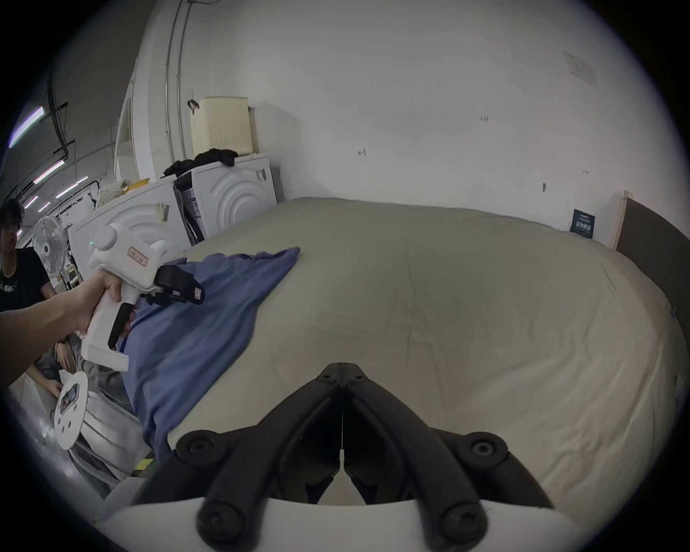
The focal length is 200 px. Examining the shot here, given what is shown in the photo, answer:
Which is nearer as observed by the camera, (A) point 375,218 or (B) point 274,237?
(B) point 274,237

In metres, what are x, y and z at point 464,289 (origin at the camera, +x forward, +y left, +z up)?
(0.328, -0.214, -0.023)

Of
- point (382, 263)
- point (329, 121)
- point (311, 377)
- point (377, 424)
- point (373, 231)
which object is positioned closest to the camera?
point (377, 424)

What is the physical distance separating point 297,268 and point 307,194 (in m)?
1.001

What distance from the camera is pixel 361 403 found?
72 millimetres

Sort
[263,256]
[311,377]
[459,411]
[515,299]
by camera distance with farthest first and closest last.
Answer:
[263,256] → [515,299] → [311,377] → [459,411]

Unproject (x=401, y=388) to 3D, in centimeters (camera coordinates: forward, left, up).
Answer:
(19.8, -6.3, -12.3)

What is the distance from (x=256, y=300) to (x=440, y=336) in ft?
1.027

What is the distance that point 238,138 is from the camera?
1.051 metres

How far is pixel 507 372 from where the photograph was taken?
18.1 centimetres

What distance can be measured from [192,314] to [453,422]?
17.00 inches

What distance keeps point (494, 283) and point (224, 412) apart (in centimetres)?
48.1

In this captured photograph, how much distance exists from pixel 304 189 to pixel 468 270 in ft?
3.901

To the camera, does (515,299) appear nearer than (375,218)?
Yes

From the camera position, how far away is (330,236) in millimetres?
594

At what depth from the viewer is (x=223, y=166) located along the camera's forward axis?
2.788 feet

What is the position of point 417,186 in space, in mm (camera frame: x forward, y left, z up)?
(953, -373, 466)

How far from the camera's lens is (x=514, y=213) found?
2.489 ft

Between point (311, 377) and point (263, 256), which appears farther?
point (263, 256)

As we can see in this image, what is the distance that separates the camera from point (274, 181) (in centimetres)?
135.5

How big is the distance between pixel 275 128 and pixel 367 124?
67.1 cm

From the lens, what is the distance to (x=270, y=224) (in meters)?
0.778

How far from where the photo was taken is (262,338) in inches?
11.04
